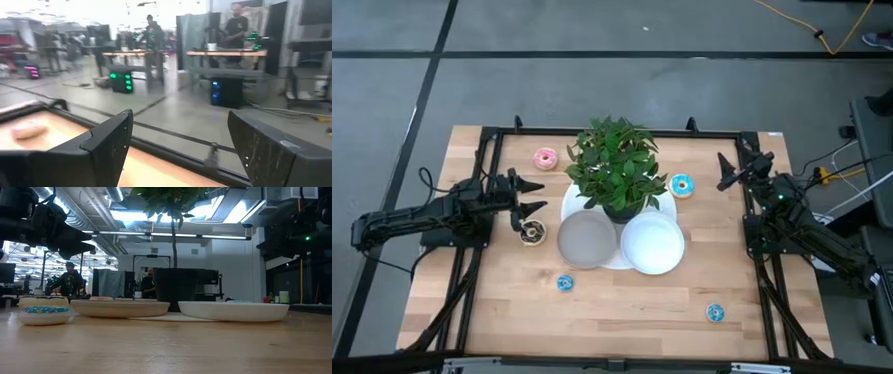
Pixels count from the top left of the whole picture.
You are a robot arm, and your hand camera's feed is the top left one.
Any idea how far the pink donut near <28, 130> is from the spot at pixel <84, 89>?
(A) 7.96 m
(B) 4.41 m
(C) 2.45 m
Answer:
B
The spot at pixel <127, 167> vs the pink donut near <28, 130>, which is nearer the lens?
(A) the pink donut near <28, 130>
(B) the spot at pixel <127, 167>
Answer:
B
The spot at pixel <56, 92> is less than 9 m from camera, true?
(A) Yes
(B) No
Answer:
A
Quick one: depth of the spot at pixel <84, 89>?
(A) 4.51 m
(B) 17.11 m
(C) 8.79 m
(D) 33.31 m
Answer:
A
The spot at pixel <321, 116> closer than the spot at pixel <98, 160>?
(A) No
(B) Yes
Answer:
A
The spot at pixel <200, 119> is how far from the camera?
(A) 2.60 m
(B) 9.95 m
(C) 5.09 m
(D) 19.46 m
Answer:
A
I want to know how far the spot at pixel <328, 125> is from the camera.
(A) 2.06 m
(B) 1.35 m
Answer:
A
